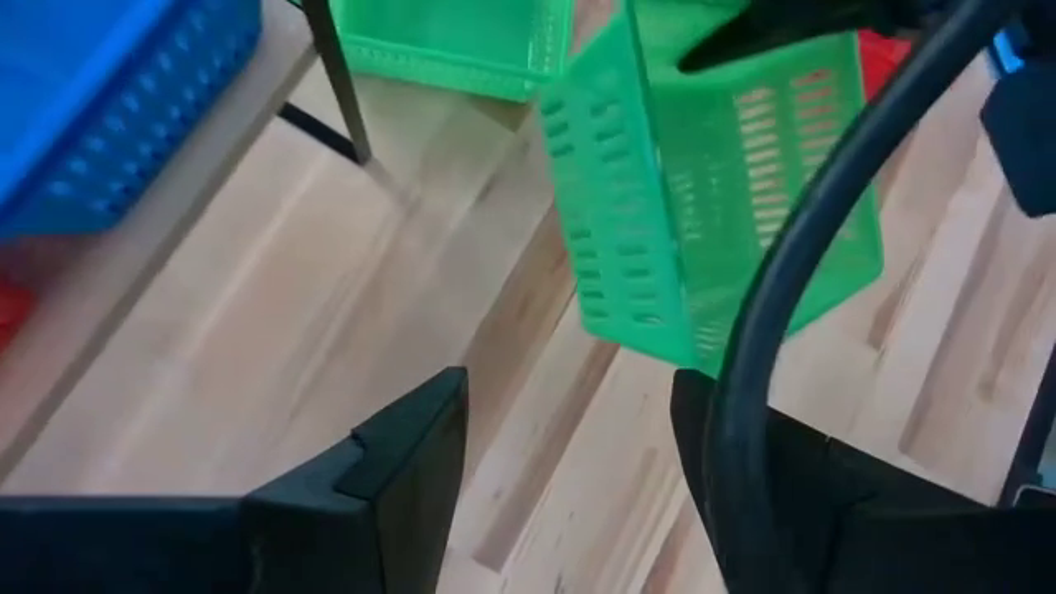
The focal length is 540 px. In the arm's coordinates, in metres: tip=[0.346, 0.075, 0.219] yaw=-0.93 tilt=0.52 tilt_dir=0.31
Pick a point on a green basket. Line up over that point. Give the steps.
Green basket: at (492, 33)
Where the gripper would land: (483, 382)
Error right in the picture ~ 0.003 m
Error up in the picture ~ 0.228 m
Picture right, in the arm's axes = (cos(yaw), sin(yaw)) = (cos(-0.93), sin(-0.93)) = (0.598, -0.802)
Picture up, in the arm's axes = (-sin(yaw), cos(yaw)) = (0.802, 0.598)
Move = error right * picture right + error up * picture up = 0.003 * (0.598, -0.802) + 0.228 * (0.802, 0.598) = (0.185, 0.134) m
New position = tip + move = (0.346, 0.075) + (0.185, 0.134) = (0.531, 0.209) m
Distance to move = sqrt(0.185**2 + 0.134**2) = 0.228 m
Lined up before the move (within 0.02 m)? 0.228 >= 0.02, so no
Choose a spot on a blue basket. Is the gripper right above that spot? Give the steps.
Blue basket: at (119, 66)
Where the gripper would land: (483, 382)
Error right in the picture ~ -0.104 m
Error up in the picture ~ 0.076 m
Picture right, in the arm's axes = (cos(yaw), sin(yaw)) = (cos(-0.93), sin(-0.93)) = (0.598, -0.802)
Picture up, in the arm's axes = (-sin(yaw), cos(yaw)) = (0.802, 0.598)
Move = error right * picture right + error up * picture up = -0.104 * (0.598, -0.802) + 0.076 * (0.802, 0.598) = (-0.001, 0.129) m
New position = tip + move = (0.346, 0.075) + (-0.001, 0.129) = (0.345, 0.204) m
Distance to move = sqrt((-0.001)**2 + 0.129**2) = 0.129 m
Lined up (within 0.02 m)? 0.129 >= 0.02, so no
